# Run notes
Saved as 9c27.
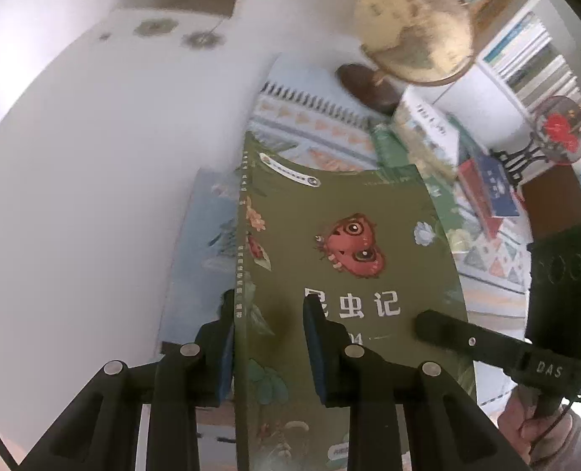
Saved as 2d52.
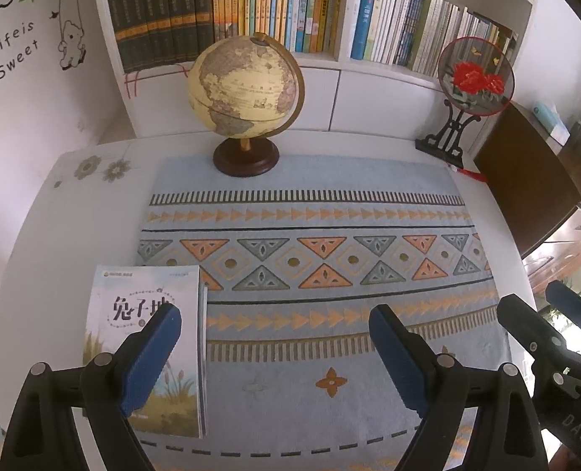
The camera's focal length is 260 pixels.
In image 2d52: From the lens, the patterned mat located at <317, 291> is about 377 mm away.
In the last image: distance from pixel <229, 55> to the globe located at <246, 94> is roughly 69 mm
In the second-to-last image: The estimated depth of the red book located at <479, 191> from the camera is 419 mm.
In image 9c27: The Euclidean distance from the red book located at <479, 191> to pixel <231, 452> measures 583 mm.
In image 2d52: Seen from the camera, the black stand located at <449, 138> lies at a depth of 547 mm.
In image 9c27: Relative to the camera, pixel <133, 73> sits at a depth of 263 mm.
